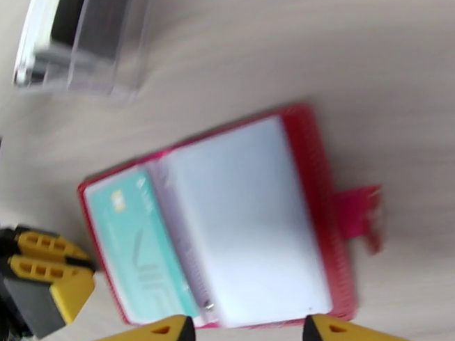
(1) Compared with panning left, does panning the camera right carry less or more chance of the teal card at x=137, y=262 blocking the middle of the view?
A. more
B. less
Solution: B
(2) To move the teal card at x=137, y=262 toward the middle of the image, do I slide it right or left?
A. right
B. left
Solution: A
